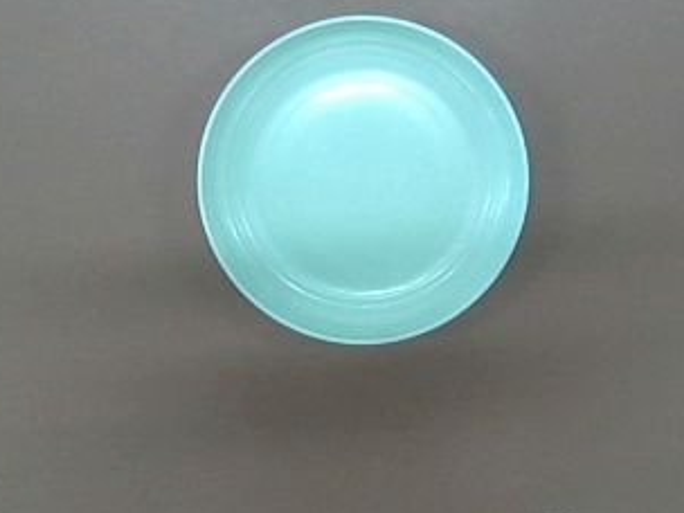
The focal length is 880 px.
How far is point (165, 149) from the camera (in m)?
0.543
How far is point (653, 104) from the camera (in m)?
0.532
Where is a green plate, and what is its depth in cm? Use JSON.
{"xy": [363, 176], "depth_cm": 53.6}
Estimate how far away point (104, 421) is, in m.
0.569
